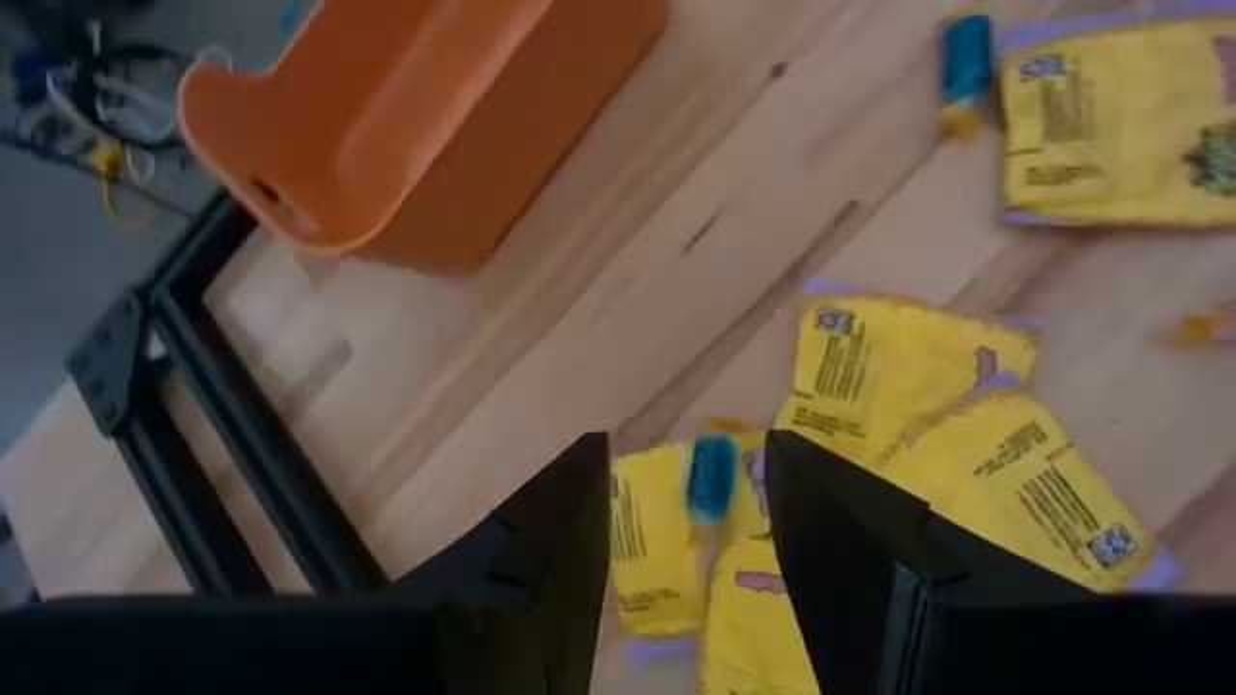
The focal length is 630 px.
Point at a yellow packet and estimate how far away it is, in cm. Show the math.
Location: (653, 553)
Endpoints: (650, 451), (660, 636)
Size in pixels = sqrt((660 - 650)**2 + (636 - 451)**2) = 185 px
Physical size ~ 6.9 cm
Distance = focal length * physical size / size in pixels = 630 * 6.9 / 185 = 23.5 cm
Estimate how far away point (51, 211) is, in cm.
186.8
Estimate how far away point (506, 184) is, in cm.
26.2
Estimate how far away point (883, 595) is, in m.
0.066
